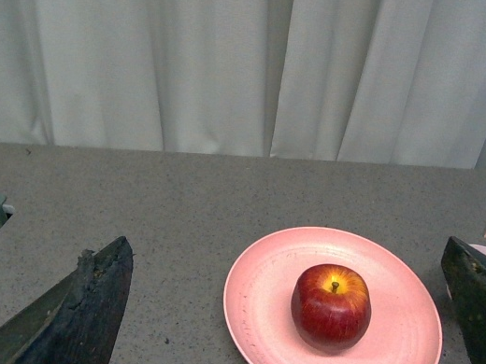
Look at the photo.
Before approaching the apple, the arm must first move 6 cm right and 20 cm down.
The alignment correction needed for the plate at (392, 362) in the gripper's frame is 13 cm right and 27 cm down.
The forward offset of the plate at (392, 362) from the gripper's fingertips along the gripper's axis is 15 cm.
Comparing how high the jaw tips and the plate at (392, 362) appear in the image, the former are higher.
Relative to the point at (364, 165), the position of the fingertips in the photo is lower.
